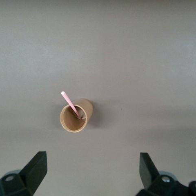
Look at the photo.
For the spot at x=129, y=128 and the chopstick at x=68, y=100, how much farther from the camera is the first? ~0.165 metres.
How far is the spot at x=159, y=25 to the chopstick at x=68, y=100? ~0.389 metres.
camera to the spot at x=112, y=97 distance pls ~0.568 metres.
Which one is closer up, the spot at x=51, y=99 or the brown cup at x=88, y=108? The brown cup at x=88, y=108.
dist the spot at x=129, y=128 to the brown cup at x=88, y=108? ~0.180 metres.
